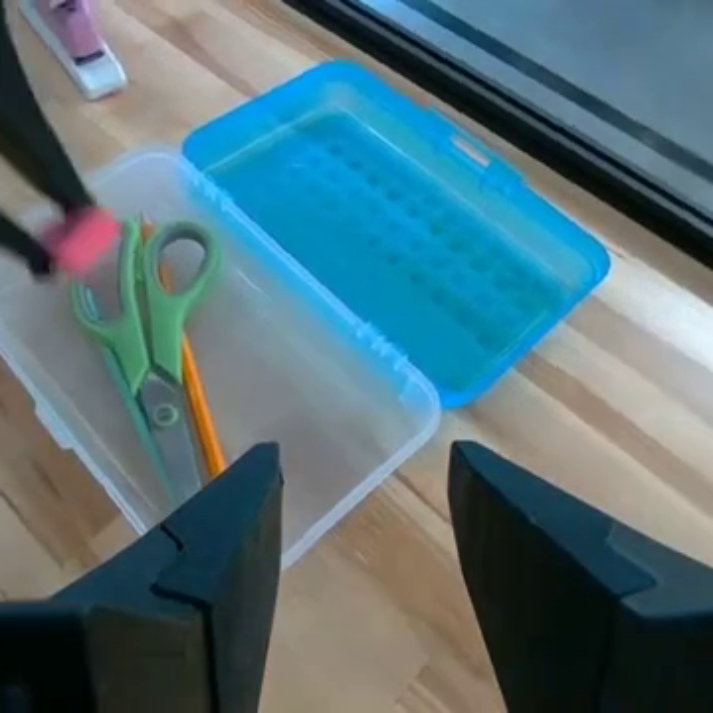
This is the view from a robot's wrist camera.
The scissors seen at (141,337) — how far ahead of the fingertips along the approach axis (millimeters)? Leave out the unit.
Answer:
192
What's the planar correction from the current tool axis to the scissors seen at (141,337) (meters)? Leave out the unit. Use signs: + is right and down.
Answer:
-0.092, 0.041
